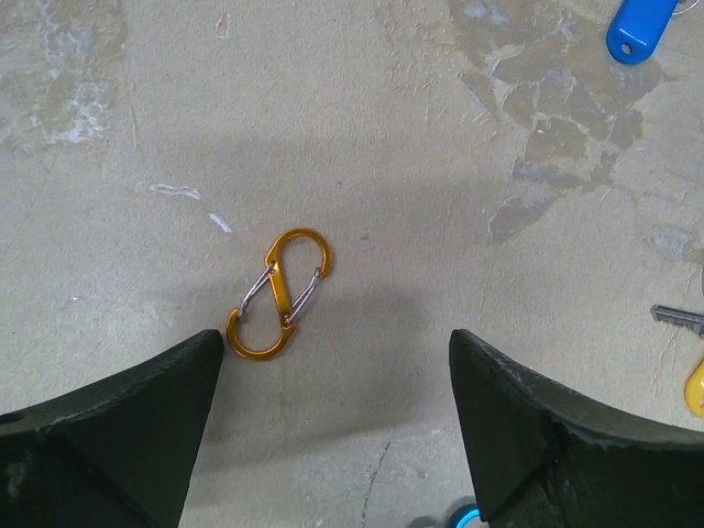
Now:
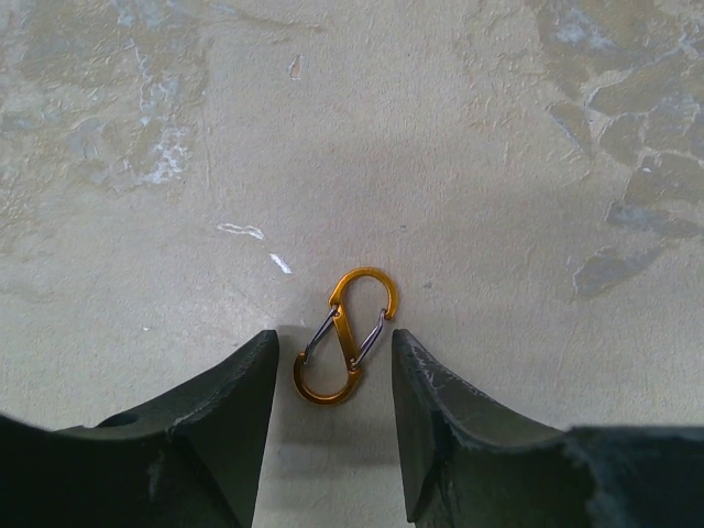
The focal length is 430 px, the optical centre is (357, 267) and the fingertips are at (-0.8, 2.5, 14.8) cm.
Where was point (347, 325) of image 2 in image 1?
[282, 282]
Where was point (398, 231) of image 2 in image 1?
[335, 187]
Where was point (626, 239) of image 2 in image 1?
[527, 190]
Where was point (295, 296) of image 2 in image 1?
[238, 254]
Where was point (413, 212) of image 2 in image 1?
[347, 169]
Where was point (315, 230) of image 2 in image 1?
[253, 189]
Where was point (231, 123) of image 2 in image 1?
[157, 80]
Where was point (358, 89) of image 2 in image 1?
[287, 51]
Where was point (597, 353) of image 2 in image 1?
[510, 288]
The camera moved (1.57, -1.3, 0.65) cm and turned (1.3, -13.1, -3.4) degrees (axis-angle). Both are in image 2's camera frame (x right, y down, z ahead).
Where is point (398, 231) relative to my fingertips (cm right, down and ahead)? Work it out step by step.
In image 1: (335, 187)
Lens distortion: small
Without the rotation = (335, 187) rotated by (-1.3, 13.1, 3.4) degrees = (439, 198)
Disparity in x = 439 − 398 = 41 px
Pixels from centre = 439 − 357 = 82 px
Depth = (focal length × move right − pixels from centre × move ahead) ÷ disparity = (430 × 1.57 − 82 × 0.65) ÷ 41 = (675.1 − 53.3) ÷ 41 = 621.8 ÷ 41 = 15.2 cm
Right of the camera = (x − centre x) × depth ÷ focal length = (398 − 357) × 15.2 ÷ 430 = 1.4 cm
Down from the camera = (y − centre y) × depth ÷ focal length = (231 − 267) × 15.2 ÷ 430 = -1.3 cm
Offset = (right, down, depth) − fingertips = (1.4, -1.3, 15.2) − (-0.8, 2.5, 14.8) = (2.2, -3.8, 0.4) cm
Between the fingers? no
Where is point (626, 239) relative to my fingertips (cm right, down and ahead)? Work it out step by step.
In image 1: (527, 190)
Lens distortion: small
Without the rotation = (527, 190) rotated by (-1.3, 13.1, 3.4) degrees = (658, 205)
Disparity in y = 205 − 239 = -34 px
Pixels from centre = 205 − 267 = -62 px
Depth = (focal length × move down − pixels from centre × move ahead) ÷ disparity = (430 × (-1.3) − (-62) × 0.65) ÷ (-34) = (-559 − (-40.3)) ÷ (-34) = -518.7 ÷ (-34) = 15.3 cm
Right of the camera = (x − centre x) × depth ÷ focal length = (626 − 357) × 15.3 ÷ 430 = 9.6 cm
Down from the camera = (y − centre y) × depth ÷ focal length = (239 − 267) × 15.3 ÷ 430 = -1.0 cm
Offset = (right, down, depth) − fingertips = (9.6, -1.0, 15.3) − (-0.8, 2.5, 14.8) = (10.4, -3.5, 0.5) cm
Between the fingers? no
